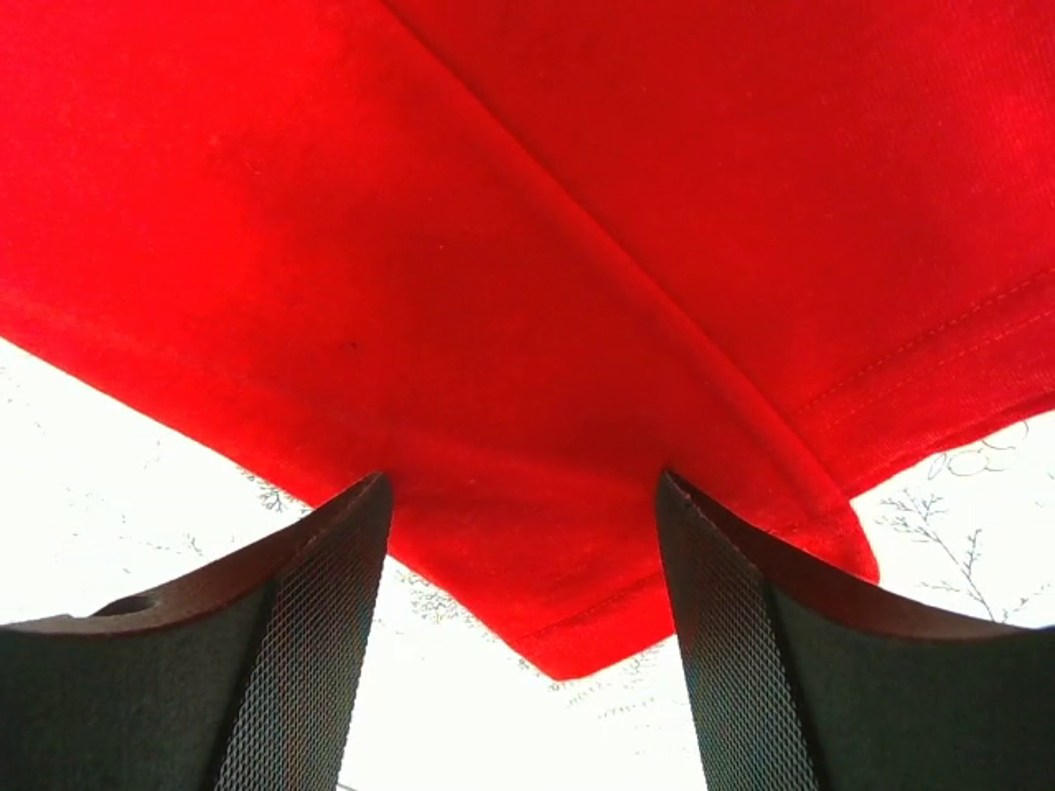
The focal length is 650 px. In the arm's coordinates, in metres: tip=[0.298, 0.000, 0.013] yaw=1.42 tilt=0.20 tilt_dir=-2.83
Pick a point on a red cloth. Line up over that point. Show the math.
Red cloth: pixel (515, 256)
Going straight down, the gripper lands at: (523, 478)
Offset right in the image ~ -0.002 m
Offset up in the image ~ 0.055 m
Image right, in the arm's axes = (cos(yaw), sin(yaw)) = (cos(1.42), sin(1.42)) = (0.150, 0.989)
Image up, in the arm's axes = (-sin(yaw), cos(yaw)) = (-0.989, 0.150)
Move = offset right * image right + offset up * image up = -0.002 * (0.150, 0.989) + 0.055 * (-0.989, 0.150) = (-0.055, 0.006) m
Goal = tip + move = (0.298, 0.000) + (-0.055, 0.006) = (0.243, 0.006) m
Distance to move = sqrt((-0.055)**2 + 0.006**2) = 0.055 m
Lined up before moving (within 0.02 m)? 0.055 >= 0.02, so no
